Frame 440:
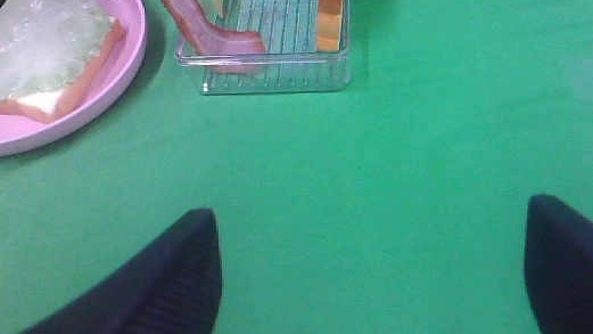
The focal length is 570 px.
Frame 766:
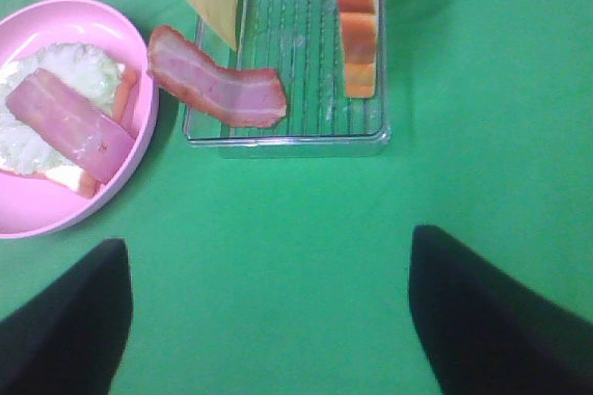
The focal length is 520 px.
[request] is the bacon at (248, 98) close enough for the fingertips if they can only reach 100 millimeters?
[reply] No
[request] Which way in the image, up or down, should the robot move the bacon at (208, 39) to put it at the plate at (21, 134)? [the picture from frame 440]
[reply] down
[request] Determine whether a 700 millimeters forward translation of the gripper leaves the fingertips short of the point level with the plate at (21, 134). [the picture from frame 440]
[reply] No
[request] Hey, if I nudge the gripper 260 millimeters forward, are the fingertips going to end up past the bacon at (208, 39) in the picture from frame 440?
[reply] No
